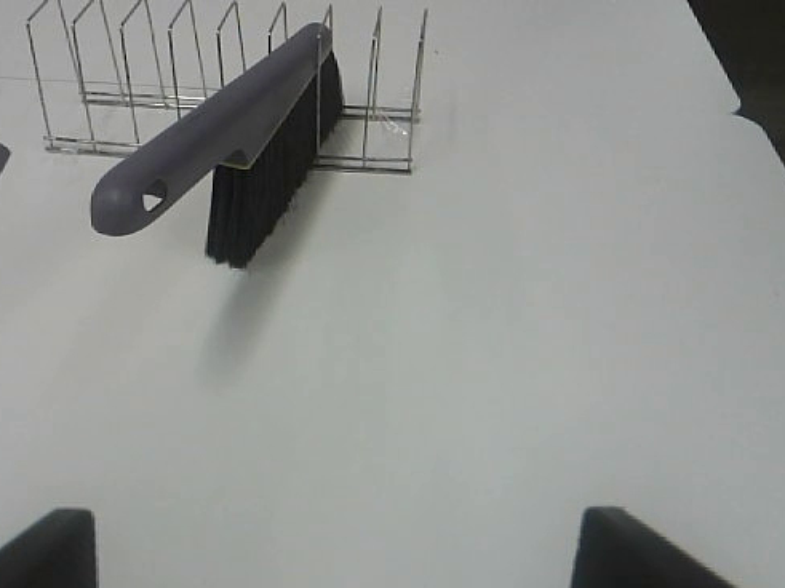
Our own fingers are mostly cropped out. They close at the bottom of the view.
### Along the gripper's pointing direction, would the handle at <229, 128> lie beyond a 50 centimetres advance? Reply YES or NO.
NO.

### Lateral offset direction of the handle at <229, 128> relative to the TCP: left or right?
Left.

